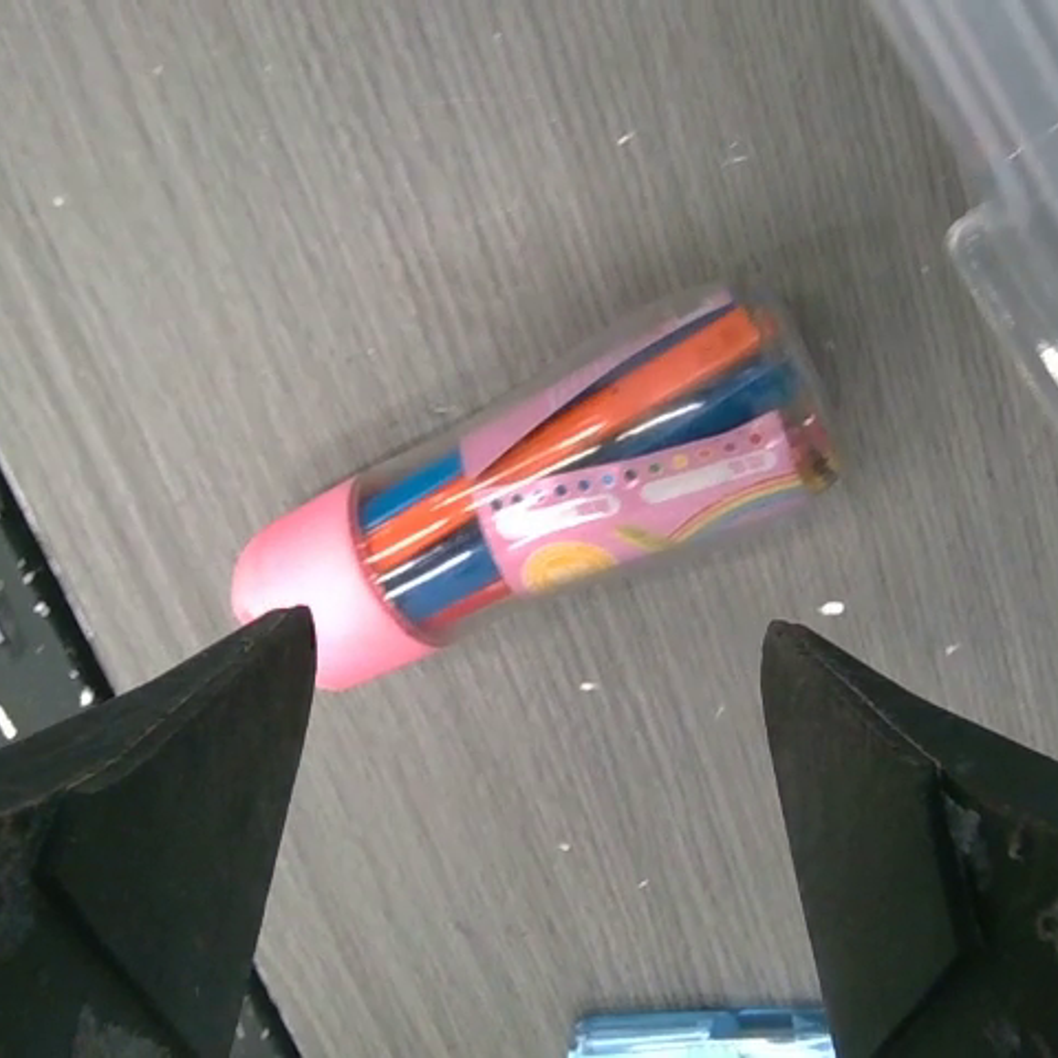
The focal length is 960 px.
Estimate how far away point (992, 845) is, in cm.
7.3
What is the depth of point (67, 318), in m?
0.228
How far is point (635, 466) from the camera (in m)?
0.174
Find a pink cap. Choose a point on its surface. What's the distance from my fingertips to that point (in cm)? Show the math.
Where the fingertips would meet: at (529, 640), depth ≈ 14.9 cm
Pink cap: at (300, 563), depth ≈ 19.7 cm
Forward = object depth − fingertip depth = 19.7 − 14.9 = 4.8 cm
Right of the fingertips ≈ -4.8 cm
Down from the fingertips ≈ -1.0 cm
Distance = √(forward² + right² + down²) = √(4.8² + (-4.8)² + (-1.0)²) = 6.9 cm
